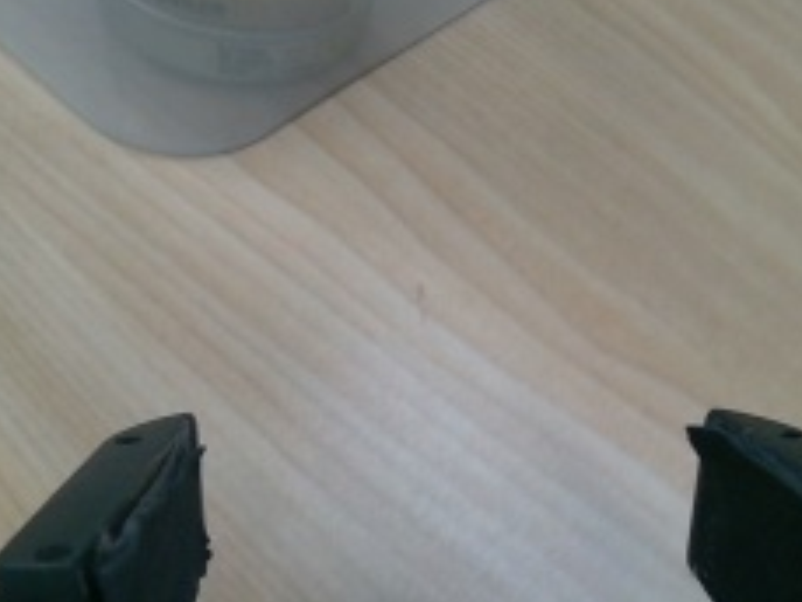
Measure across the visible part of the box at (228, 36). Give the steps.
True span ≈ 5.8 cm
Edge pixels: (120, 36), (358, 36)
Span in the image = 358 - 120 = 238 px
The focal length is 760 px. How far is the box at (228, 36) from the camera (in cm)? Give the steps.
Distance = focal length × true span / span in the image = 760 × 5.8 / 238 = 18.5 cm
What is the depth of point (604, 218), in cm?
18.6
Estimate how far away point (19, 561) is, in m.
0.06
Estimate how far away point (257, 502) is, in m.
0.14
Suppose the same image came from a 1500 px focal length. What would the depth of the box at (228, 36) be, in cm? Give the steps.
Distance = focal length × true span / span in the image = 1500 × 5.8 / 238 = 36.6 cm
